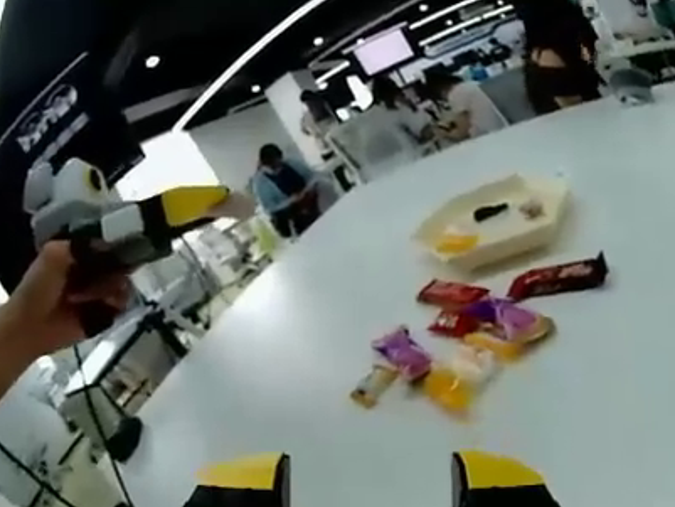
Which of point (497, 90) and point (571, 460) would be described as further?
point (497, 90)

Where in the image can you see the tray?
(492, 221)

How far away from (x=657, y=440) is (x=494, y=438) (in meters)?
0.10

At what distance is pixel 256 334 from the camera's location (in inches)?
22.03

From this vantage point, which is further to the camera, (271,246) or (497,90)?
(271,246)

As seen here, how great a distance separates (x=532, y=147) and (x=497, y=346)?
0.59 m

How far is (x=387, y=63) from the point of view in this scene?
8.723 feet

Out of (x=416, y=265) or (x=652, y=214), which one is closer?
(x=652, y=214)

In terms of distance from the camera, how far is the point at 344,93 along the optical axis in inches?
148.89

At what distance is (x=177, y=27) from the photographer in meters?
2.94

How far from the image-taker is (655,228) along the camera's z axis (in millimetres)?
242

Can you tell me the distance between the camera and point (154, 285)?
9.748 ft

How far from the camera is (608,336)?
191mm

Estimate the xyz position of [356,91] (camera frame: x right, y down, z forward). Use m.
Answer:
(0.173, -1.825, 3.726)

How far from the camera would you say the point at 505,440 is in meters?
0.18

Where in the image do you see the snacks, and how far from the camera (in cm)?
(473, 339), 26.7 cm

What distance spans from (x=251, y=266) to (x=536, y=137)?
4.02m

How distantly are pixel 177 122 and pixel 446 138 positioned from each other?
4359 millimetres

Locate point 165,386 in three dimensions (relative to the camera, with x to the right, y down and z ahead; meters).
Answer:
(-0.335, 0.243, 0.592)
